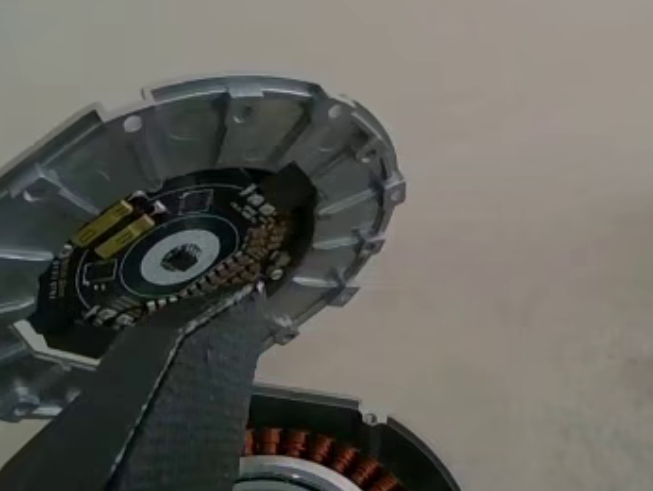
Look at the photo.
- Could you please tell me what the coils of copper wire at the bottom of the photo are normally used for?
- They normally create a magnetic field when current flows through them, as in an electric motor.
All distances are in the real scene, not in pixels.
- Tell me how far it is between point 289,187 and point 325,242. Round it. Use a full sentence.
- Measured point to point, point 289,187 and point 325,242 are 2 cm apart.
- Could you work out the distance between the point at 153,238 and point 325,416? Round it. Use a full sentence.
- distance from the point at 153,238 to point 325,416 is roughly 7 cm
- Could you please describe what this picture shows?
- A dark gripper finger reaches up to a grey metal housing with a round black circuit board inside, above another part with copper windings, against a plain pale surface.
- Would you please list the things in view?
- A grey metal housing, a black circuit board with a pale ring, a dark gripper finger, a part with copper coils, and a plain pale surface.
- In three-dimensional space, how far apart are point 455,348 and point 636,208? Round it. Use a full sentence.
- The Euclidean distance from point 455,348 to point 636,208 measures 12 cm.
